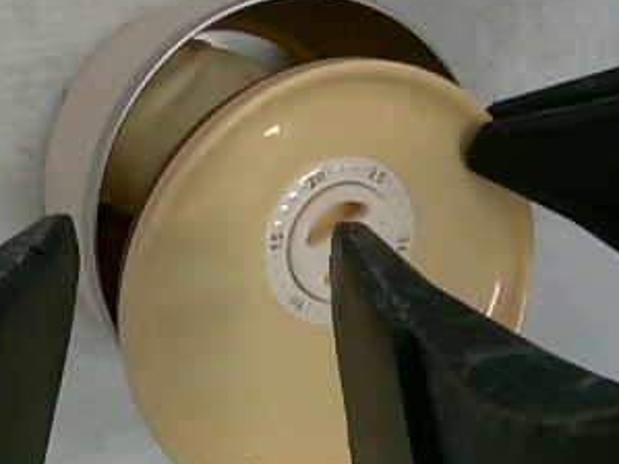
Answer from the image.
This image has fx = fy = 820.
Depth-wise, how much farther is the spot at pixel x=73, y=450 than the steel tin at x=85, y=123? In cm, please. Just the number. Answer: 6
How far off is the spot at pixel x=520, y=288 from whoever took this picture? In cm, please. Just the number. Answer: 23
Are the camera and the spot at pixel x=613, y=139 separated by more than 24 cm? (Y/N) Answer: N
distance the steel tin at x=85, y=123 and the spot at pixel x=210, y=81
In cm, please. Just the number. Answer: 4
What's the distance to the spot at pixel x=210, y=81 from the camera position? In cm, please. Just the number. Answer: 19
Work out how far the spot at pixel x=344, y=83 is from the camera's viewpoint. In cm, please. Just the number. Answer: 19
